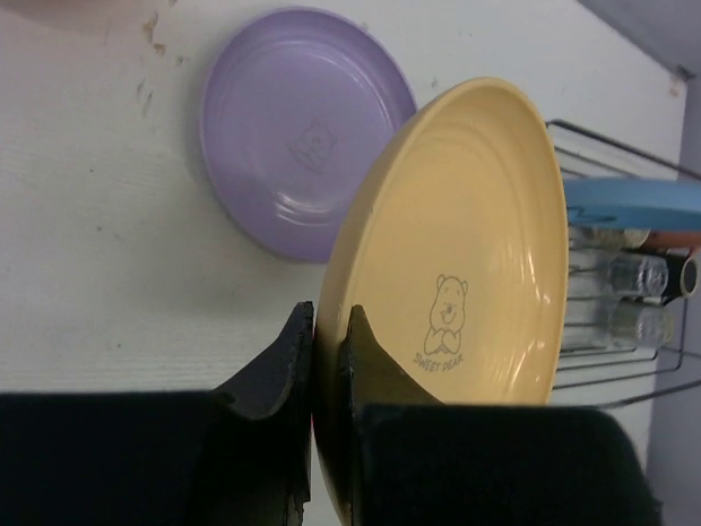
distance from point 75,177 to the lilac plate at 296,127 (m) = 0.16
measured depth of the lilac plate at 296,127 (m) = 0.36
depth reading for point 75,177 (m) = 0.28
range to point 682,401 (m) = 0.71
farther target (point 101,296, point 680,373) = point 680,373
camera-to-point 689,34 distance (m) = 0.63
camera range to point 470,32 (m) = 0.46
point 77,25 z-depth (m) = 0.28
